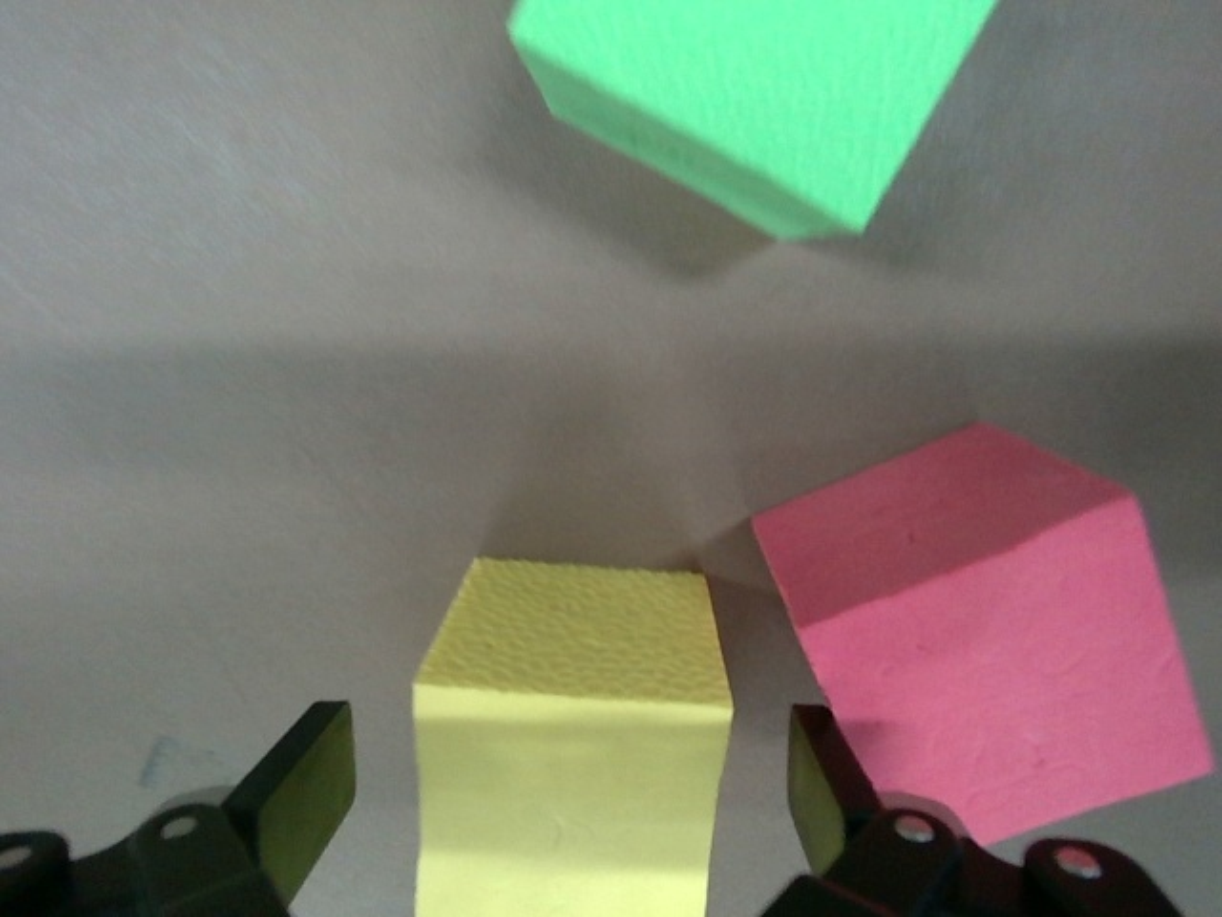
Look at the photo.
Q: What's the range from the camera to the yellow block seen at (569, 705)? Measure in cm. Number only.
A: 13.4
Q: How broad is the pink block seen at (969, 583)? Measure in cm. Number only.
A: 5.8
